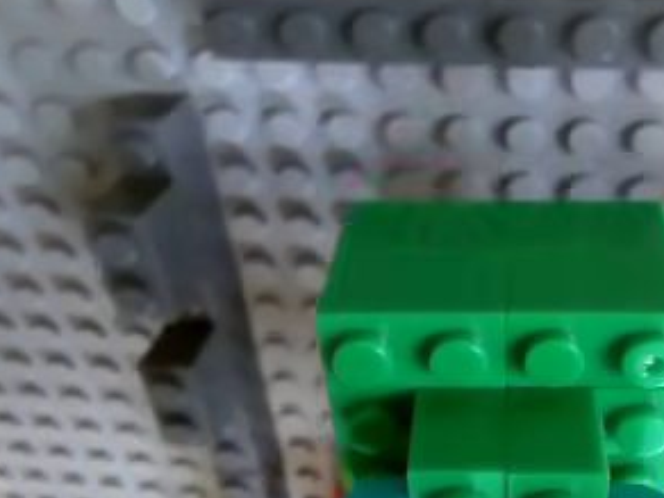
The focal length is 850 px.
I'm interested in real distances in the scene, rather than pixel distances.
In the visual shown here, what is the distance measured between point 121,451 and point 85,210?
2.03 inches

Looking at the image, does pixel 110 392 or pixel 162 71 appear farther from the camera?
pixel 110 392

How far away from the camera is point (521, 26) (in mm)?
89

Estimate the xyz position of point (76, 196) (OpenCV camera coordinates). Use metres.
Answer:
(-0.036, -0.007, 0.129)

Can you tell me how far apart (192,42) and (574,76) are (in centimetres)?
4.6

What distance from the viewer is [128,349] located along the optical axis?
0.465ft

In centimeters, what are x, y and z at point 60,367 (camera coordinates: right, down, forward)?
(-4.5, 2.0, 14.9)

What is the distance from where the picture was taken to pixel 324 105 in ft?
0.364

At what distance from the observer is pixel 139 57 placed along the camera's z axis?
112mm

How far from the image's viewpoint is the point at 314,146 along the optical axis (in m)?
0.114

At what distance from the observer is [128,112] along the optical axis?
0.113m

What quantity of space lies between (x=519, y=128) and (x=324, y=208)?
2.9 centimetres

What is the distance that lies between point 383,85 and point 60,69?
4.2 centimetres

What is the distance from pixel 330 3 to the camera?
94 millimetres

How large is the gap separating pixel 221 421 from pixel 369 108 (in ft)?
0.164

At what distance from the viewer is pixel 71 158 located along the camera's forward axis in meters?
0.124

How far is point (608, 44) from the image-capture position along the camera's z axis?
0.287 ft

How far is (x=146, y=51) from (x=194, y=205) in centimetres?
1.9

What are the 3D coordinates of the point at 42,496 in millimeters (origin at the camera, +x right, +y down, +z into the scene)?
(-57, 49, 173)
